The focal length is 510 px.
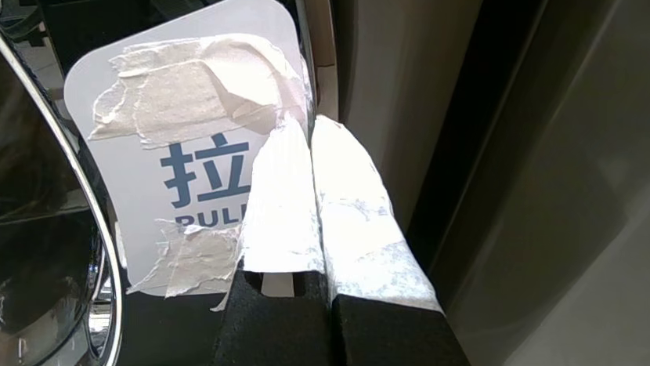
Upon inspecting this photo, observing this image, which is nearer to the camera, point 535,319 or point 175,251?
point 175,251

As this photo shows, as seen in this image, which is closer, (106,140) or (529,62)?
(106,140)

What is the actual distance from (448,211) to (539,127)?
3.11 inches

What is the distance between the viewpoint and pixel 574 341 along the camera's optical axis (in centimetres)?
32.9

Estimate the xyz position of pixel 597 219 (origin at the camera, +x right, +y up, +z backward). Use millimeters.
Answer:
(121, -16, -244)

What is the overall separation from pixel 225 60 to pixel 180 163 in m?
0.036

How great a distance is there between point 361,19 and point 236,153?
0.058m

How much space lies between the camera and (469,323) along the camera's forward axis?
33.4cm

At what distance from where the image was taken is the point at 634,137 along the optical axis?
0.207m

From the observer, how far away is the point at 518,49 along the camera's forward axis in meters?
0.207

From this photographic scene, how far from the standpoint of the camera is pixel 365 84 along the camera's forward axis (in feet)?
0.601

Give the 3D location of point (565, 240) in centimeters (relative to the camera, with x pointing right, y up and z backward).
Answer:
(11.5, -2.7, -26.0)

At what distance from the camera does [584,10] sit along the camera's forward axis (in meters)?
0.181

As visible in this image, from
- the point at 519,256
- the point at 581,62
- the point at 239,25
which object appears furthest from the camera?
the point at 519,256

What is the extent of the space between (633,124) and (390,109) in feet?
0.298

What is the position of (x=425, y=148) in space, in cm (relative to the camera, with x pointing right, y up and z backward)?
(4.6, 1.6, -24.4)

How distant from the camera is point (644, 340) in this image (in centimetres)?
32.7

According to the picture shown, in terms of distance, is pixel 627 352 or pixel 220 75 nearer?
pixel 220 75

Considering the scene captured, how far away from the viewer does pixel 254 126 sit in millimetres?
151

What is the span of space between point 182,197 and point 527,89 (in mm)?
144

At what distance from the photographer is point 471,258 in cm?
29.2

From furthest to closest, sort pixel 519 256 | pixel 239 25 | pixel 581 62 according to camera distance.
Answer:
pixel 519 256, pixel 581 62, pixel 239 25
